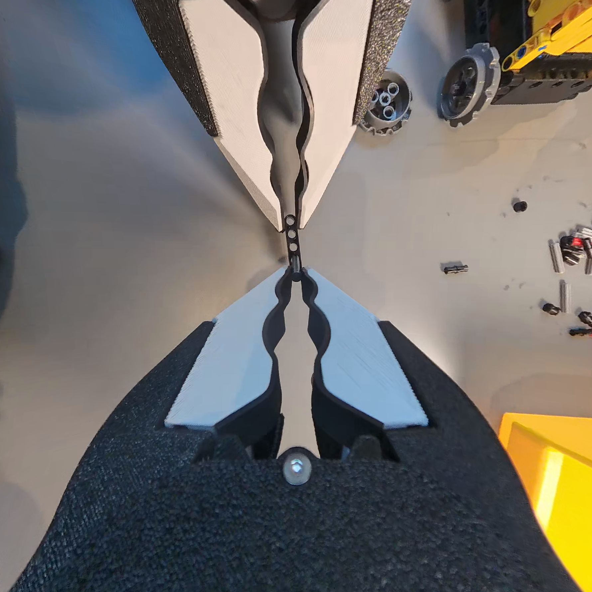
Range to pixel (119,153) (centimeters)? 16.8 centimeters.
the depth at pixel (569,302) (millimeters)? 201 millimeters.
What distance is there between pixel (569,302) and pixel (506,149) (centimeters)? 12.5 centimeters.
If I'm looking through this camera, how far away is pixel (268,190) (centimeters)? 13.8 centimeters.
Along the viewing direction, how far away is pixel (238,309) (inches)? 4.0 inches.
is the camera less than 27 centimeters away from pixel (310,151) Yes.
